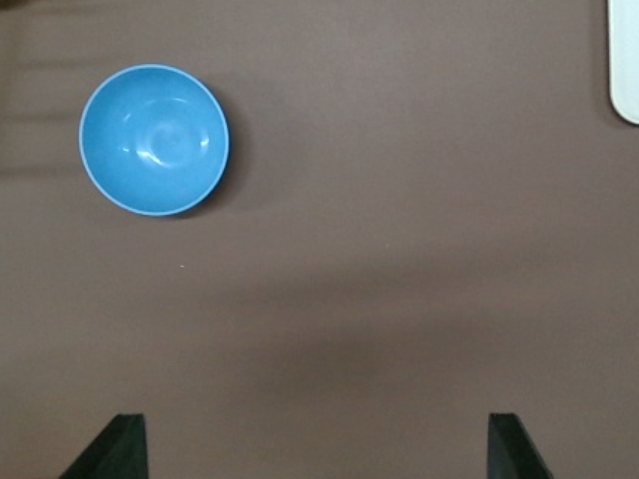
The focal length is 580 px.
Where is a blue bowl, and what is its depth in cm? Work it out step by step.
Location: (153, 127)
Endpoints: (100, 86), (208, 193)
Size in pixels = sqrt((208 - 100)**2 + (193 - 86)**2) = 152 px
Real size ~ 13.4 cm
Distance = focal length * real size / size in pixels = 580 * 13.4 / 152 = 51.1 cm
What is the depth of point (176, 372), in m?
0.585
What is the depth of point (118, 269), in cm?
57.5
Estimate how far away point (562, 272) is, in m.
0.572
